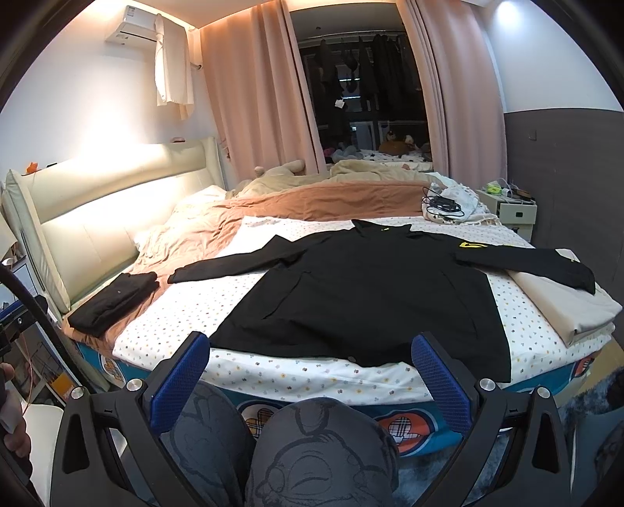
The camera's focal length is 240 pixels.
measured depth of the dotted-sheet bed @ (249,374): 34 centimetres
